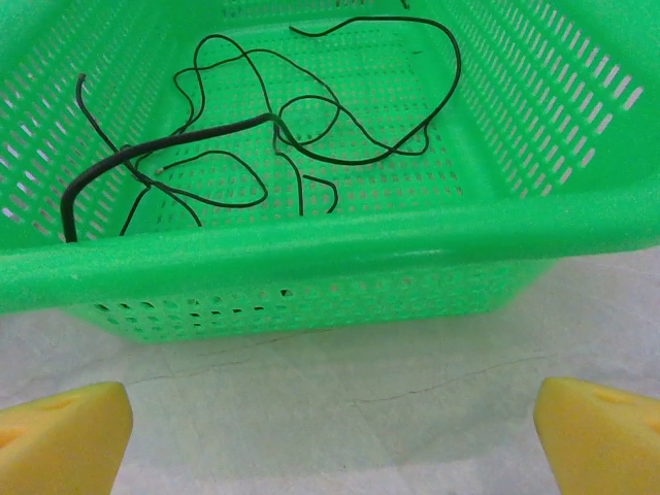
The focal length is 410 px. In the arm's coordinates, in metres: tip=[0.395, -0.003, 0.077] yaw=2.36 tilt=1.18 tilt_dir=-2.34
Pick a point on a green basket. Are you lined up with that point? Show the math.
Green basket: at (309, 253)
Where the gripper would land if lowered straight down: (341, 471)
Error right in the picture ≈ -0.002 m
Error up in the picture ≈ 0.019 m
Picture right, in the arm's axes = (cos(yaw), sin(yaw)) = (cos(2.36), sin(2.36)) = (-0.710, 0.704)
Picture up, in the arm's axes = (-sin(yaw), cos(yaw)) = (-0.704, -0.710)
Move = error right · picture right + error up · picture up = -0.002 · (-0.710, 0.704) + 0.019 · (-0.704, -0.710) = (-0.012, -0.015) m
Goal = tip + move = (0.395, -0.003) + (-0.012, -0.015) = (0.383, -0.018) m
Length of the move = √((-0.012)² + (-0.015)²) = 0.019 m
Lined up (within 0.02 m)? 0.019 < 0.02, so yes
